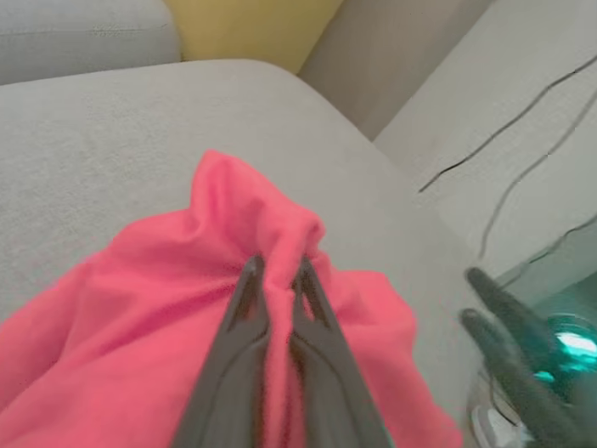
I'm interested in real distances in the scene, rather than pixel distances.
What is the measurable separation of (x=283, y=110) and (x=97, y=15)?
292 millimetres

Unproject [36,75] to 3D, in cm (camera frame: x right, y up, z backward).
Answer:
(-32.2, 18.3, -49.3)

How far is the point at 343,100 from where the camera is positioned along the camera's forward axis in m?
0.94

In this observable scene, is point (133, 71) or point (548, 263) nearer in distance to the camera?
point (133, 71)

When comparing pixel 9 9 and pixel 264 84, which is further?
pixel 264 84

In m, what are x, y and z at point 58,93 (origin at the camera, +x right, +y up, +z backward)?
(-0.231, 0.125, -0.388)

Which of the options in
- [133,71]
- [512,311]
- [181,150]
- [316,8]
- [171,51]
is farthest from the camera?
[316,8]

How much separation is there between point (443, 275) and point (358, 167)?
0.19 m

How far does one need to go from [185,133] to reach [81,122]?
4.09 inches

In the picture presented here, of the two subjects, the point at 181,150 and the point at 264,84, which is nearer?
the point at 181,150

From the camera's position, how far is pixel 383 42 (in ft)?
2.76

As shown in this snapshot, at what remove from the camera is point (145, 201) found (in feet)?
1.13

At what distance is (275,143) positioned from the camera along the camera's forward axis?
20.40 inches

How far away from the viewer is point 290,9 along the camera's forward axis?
76.4 centimetres

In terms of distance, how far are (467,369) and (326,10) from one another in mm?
716

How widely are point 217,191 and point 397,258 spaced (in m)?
0.39

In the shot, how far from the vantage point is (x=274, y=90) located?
0.62m

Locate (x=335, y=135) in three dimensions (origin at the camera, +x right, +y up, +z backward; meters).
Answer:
(0.055, 0.131, -0.628)

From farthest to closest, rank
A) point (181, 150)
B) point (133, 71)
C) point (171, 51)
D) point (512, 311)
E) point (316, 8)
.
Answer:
1. point (316, 8)
2. point (171, 51)
3. point (133, 71)
4. point (181, 150)
5. point (512, 311)

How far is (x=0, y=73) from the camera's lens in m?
0.46

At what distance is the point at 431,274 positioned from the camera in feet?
1.66

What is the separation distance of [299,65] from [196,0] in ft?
1.08

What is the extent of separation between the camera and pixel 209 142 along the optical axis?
0.45m
